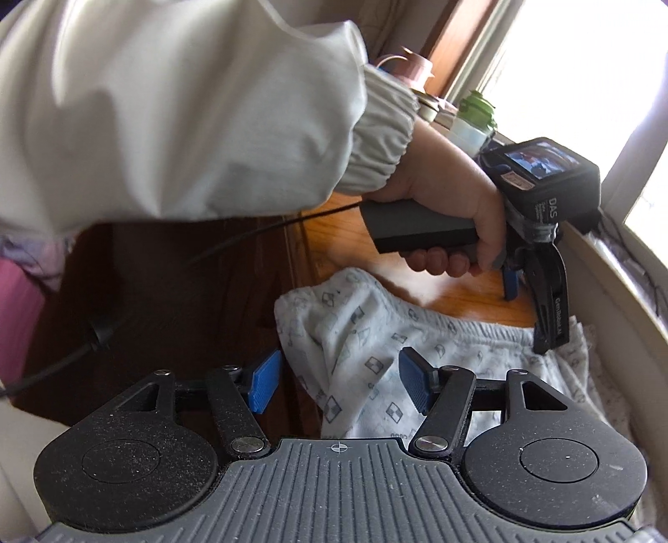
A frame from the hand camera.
The camera depth at the spot at pixel (471, 189) is 183 mm.
Along the optical axis, the spot at pixel (436, 39) is offset behind the spot at pixel (476, 394) by 648 mm.
Of the spot at pixel (469, 327) and the spot at pixel (430, 206), nearest the camera position is the spot at pixel (430, 206).
The spot at pixel (531, 245) sits 185 mm from the camera.
The camera depth at the spot at pixel (320, 240) is 256 mm.
